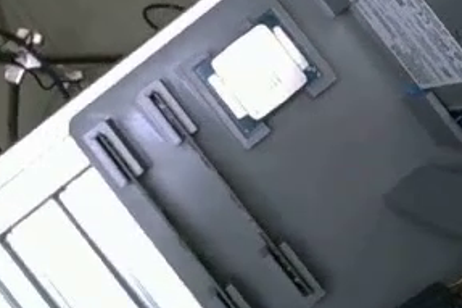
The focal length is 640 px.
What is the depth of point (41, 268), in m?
0.366
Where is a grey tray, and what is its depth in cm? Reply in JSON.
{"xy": [366, 171], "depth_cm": 35.6}
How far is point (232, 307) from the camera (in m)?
0.334
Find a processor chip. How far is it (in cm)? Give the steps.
Pixel: (256, 71)
Edges: (223, 100), (294, 45)
Size in the image = √((294 - 223)² + (100 - 45)²) = 90 px
Physical size ≈ 4.9 cm
Distance = focal length · physical size / size in the image = 640 · 4.9 / 90 = 34.8 cm
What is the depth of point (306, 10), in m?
0.359
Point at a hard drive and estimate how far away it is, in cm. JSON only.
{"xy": [446, 12], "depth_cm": 25.1}
